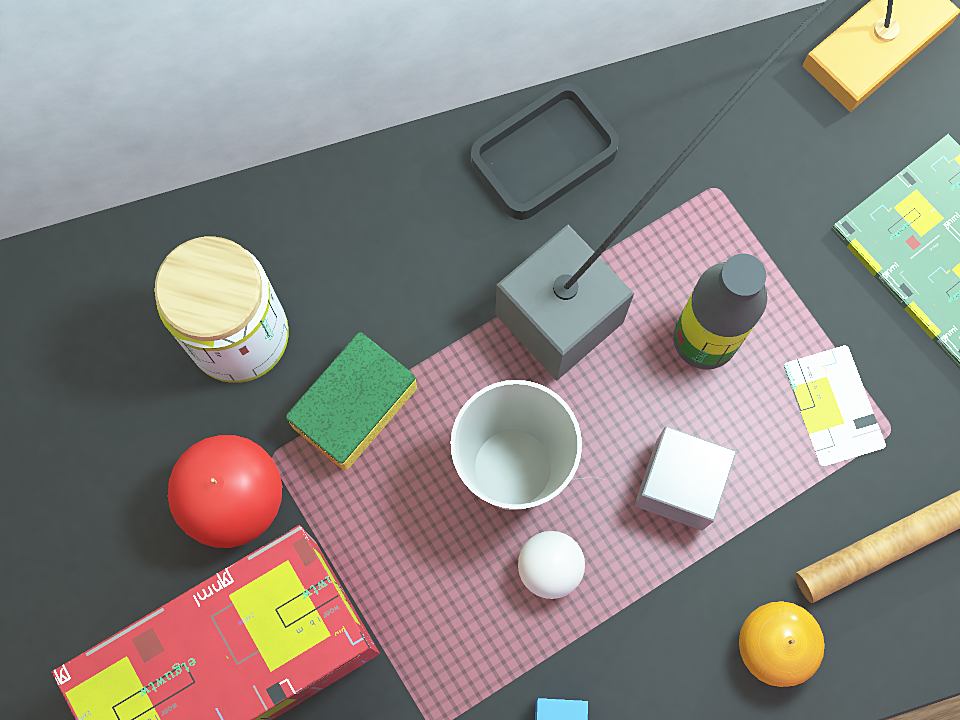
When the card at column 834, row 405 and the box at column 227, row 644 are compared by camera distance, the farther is the card.
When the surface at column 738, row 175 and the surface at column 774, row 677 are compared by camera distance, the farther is the surface at column 738, row 175.
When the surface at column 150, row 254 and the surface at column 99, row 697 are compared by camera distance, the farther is the surface at column 150, row 254.
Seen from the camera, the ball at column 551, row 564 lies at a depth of 965 mm.
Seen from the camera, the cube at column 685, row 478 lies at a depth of 975 mm.
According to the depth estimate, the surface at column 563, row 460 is 981 mm from the camera.
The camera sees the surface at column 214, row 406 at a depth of 1046 mm.
